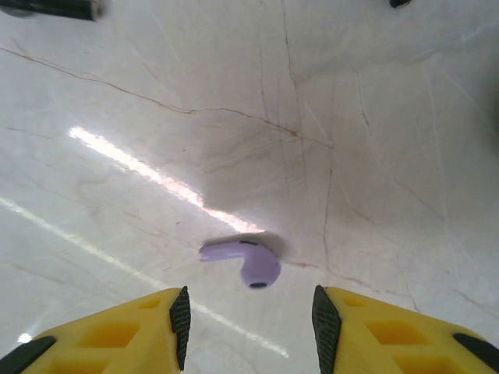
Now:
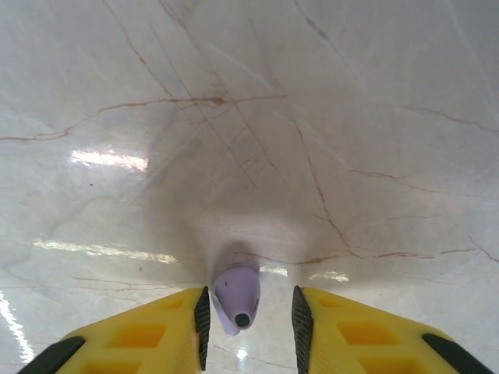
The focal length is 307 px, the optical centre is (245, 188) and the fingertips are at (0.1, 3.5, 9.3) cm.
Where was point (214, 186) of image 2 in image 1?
[262, 184]
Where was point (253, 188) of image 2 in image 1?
[286, 195]
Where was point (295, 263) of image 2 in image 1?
[287, 261]
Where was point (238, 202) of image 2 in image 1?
[271, 201]
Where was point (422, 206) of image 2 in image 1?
[385, 251]
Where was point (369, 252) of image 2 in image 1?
[339, 271]
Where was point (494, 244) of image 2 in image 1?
[421, 296]
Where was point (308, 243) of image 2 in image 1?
[302, 249]
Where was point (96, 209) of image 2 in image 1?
[174, 168]
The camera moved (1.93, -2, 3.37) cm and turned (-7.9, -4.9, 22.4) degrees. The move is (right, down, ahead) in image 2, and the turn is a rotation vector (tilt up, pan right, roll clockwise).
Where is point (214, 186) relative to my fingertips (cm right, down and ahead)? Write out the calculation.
In image 1: (262, 184)
Lens distortion: small
Without the rotation = (262, 184) rotated by (7.9, 4.9, -22.4) degrees = (277, 131)
Disparity in x = 277 − 214 = 63 px
Pixels from centre = 277 − 245 = 32 px
Depth = (focal length × move right − pixels from centre × move ahead) ÷ disparity = (307 × 1.93 − 32 × 3.37) ÷ 63 = (592.51 − 107.84) ÷ 63 = 484.67 ÷ 63 = 7.7 cm
Right of the camera = (x − centre x) × depth ÷ focal length = (214 − 245) × 7.7 ÷ 307 = -0.8 cm
Down from the camera = (y − centre y) × depth ÷ focal length = (186 − 188) × 7.7 ÷ 307 = -0.1 cm
From the fingertips = (right, down, depth) − fingertips = (-0.8, -0.1, 7.7) − (0.1, 3.5, 9.3) = (-0.9, -3.6, -1.6) cm
Between the fingers? no
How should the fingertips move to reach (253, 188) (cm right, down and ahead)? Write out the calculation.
In image 1: (286, 195)
Lens distortion: small
Without the rotation = (286, 195) rotated by (7.9, 4.9, -22.4) degrees = (304, 132)
Disparity in y = 132 − 188 = -56 px
Pixels from centre = 132 − 188 = -56 px
Depth = (focal length × move down − pixels from centre × move ahead) ÷ disparity = (307 × (-2) − (-56) × 3.37) ÷ (-56) = (-614 − (-188.72)) ÷ (-56) = -425.28 ÷ (-56) = 7.6 cm
Right of the camera = (x − centre x) × depth ÷ focal length = (253 − 245) × 7.6 ÷ 307 = 0.2 cm
Down from the camera = (y − centre y) × depth ÷ focal length = (188 − 188) × 7.6 ÷ 307 = 0.0 cm
From the fingertips = (right, down, depth) − fingertips = (0.2, 0.0, 7.6) − (0.1, 3.5, 9.3) = (0.1, -3.5, -1.7) cm
Between the fingers? no
